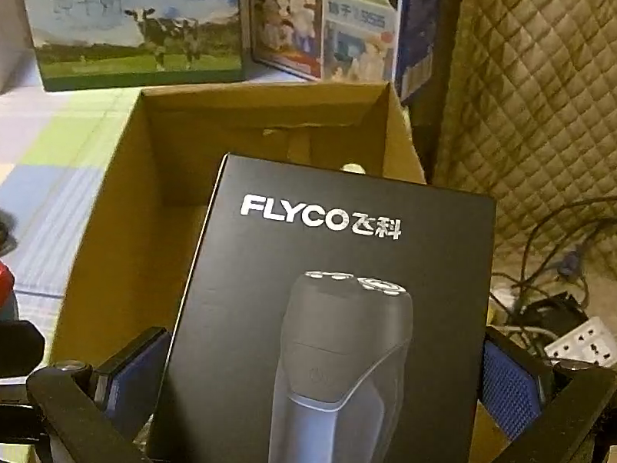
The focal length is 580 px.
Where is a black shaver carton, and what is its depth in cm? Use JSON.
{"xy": [339, 321], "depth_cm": 12.4}
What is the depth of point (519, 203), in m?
0.831
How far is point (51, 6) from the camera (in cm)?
61.9
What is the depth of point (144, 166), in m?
0.465
